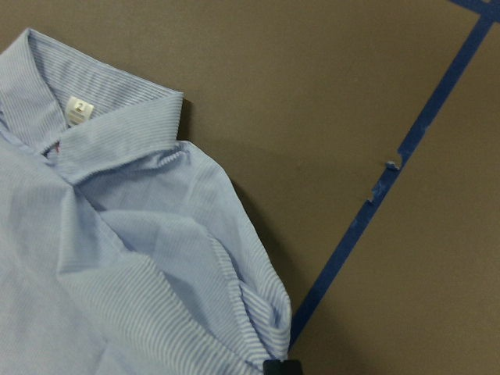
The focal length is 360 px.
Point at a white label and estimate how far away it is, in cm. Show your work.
Pixel: (79, 109)
Opposite edges: (71, 125), (82, 101)
Size in the image = √((82 - 71)² + (125 - 101)²) = 26 px
Real size ≈ 2.2 cm
Depth = focal length · real size / size in the image = 360 · 2.2 / 26 = 30.5 cm
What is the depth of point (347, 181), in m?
0.27
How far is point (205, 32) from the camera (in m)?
0.30
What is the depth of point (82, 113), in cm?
28.2
